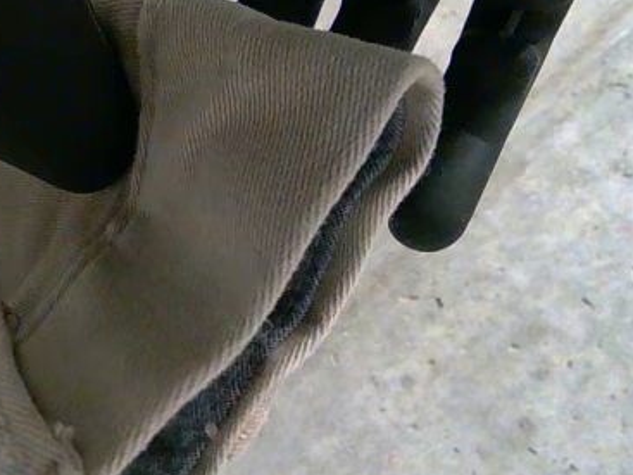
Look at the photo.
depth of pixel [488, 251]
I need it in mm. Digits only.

654

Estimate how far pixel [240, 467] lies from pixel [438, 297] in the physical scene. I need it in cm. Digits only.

24.7

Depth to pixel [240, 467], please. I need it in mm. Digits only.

650

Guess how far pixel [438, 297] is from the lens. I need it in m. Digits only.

0.652

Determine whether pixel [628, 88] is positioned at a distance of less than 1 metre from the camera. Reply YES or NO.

YES

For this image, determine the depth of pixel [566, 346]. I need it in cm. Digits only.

62.0

